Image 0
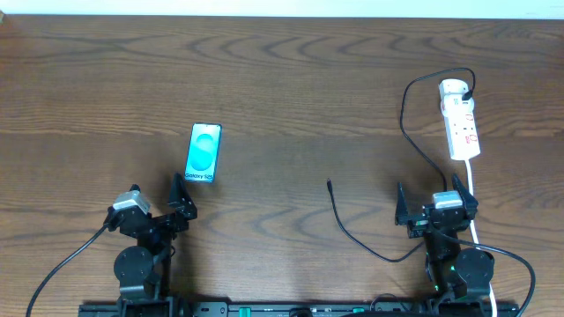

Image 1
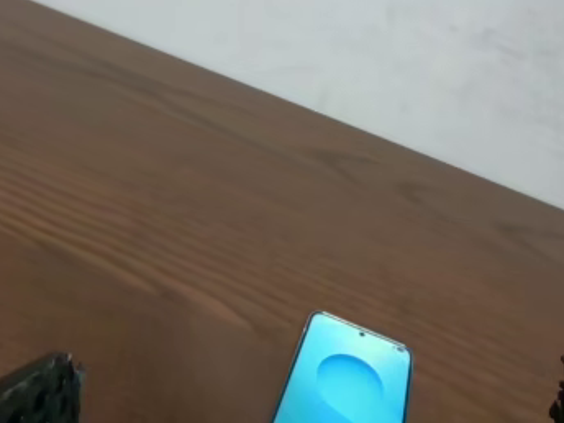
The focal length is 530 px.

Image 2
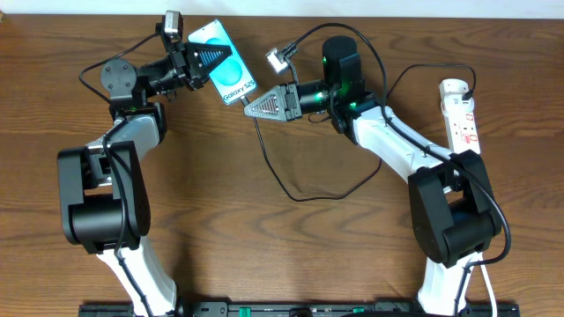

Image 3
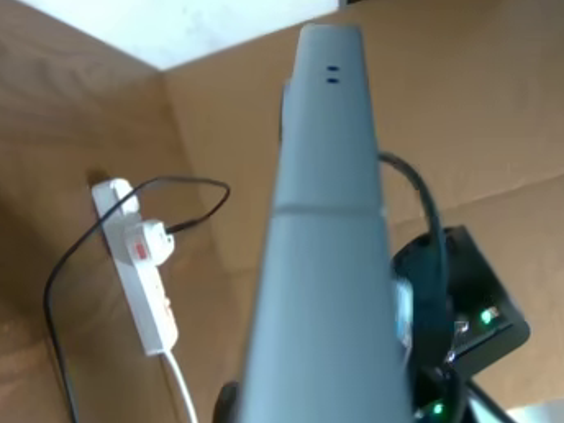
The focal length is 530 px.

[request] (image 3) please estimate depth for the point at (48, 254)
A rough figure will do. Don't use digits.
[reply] fifty centimetres
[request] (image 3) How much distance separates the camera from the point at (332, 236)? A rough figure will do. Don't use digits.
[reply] nine centimetres
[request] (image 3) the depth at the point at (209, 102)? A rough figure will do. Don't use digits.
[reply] one hundred three centimetres
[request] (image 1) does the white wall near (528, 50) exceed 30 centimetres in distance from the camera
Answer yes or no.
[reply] yes
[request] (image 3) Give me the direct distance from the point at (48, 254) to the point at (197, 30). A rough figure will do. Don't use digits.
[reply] forty-four centimetres
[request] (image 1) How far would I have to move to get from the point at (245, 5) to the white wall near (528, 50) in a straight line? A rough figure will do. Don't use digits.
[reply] thirty-one centimetres
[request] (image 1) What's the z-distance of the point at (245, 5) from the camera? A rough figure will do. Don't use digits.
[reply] fifty-seven centimetres
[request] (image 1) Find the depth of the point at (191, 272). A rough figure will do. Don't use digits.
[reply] thirty-five centimetres
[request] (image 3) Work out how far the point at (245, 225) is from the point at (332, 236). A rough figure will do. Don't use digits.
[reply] ninety-seven centimetres
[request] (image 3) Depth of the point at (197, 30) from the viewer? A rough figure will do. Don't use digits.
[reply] eighty centimetres
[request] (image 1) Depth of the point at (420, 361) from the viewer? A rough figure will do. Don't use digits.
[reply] thirty-four centimetres
